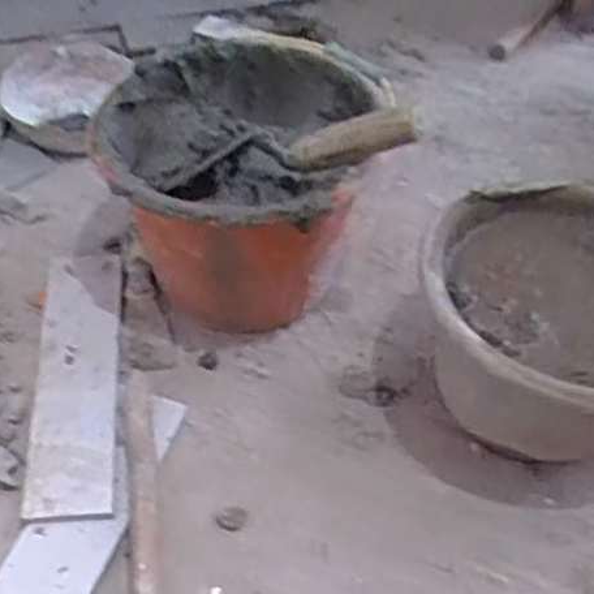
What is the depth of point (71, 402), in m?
0.843
